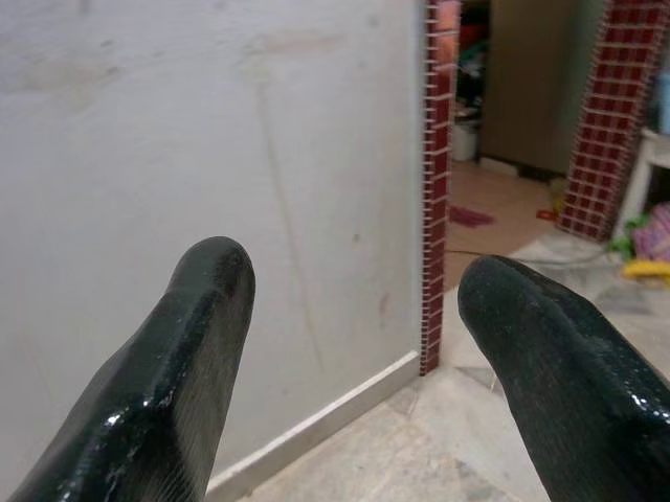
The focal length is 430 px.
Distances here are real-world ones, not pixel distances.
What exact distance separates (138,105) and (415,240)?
0.59 m

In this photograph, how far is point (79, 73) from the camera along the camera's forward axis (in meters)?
0.47

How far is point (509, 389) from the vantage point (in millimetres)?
87

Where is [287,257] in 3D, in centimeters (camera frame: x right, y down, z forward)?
(-9.2, 1.2, 75.6)

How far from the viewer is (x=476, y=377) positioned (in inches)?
43.81

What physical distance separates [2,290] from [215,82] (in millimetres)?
369

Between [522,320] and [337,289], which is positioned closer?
[522,320]

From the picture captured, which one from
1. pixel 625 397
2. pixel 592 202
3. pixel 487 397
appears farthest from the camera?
pixel 592 202

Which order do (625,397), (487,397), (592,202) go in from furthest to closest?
(592,202), (487,397), (625,397)

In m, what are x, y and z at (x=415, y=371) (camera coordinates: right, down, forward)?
(0.197, 0.316, 1.113)

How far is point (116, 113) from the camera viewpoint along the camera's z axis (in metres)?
0.51

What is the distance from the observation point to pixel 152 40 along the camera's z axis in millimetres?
498

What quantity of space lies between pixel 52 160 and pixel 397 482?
863 millimetres

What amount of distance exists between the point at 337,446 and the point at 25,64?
2.980ft

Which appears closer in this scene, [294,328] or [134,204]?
[134,204]

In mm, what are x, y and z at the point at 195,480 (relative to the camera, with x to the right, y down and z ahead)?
(-23, 37, 68)

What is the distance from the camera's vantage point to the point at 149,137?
21.22 inches

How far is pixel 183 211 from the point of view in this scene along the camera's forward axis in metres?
0.61

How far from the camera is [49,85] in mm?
463

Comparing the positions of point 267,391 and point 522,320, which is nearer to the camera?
point 522,320

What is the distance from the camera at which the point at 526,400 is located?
0.259 ft

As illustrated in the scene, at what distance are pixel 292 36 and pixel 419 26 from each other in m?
0.24

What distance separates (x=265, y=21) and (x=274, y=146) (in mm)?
170
